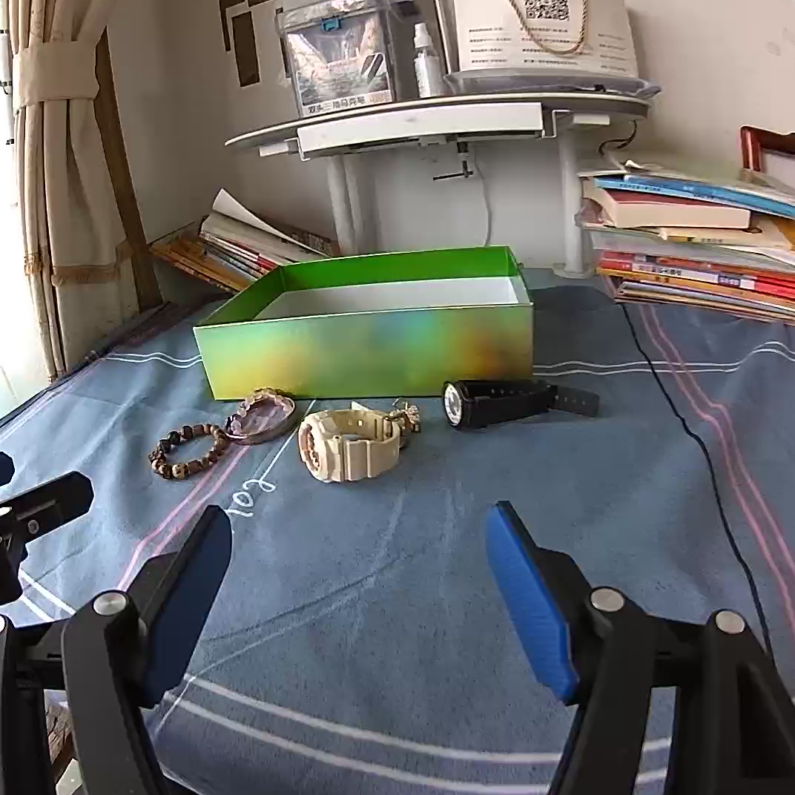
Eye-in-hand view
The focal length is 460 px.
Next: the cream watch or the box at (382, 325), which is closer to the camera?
cream watch
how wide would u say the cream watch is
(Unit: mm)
84
